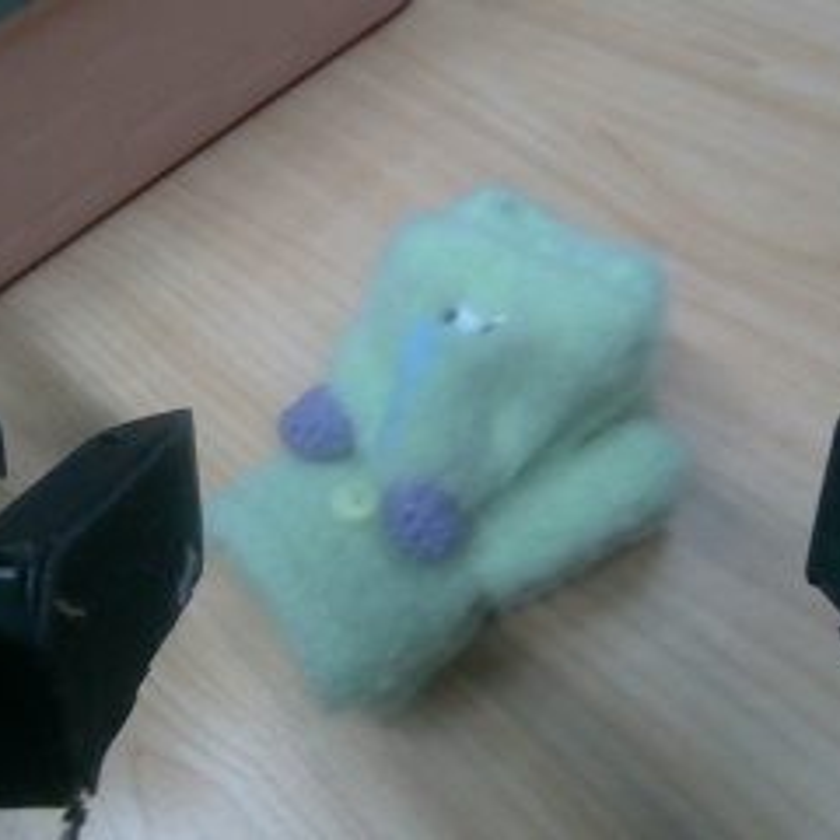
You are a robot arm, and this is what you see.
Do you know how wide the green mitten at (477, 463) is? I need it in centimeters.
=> Just about 10.6 cm.
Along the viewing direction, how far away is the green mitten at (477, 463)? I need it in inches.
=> That's 6.1 in.
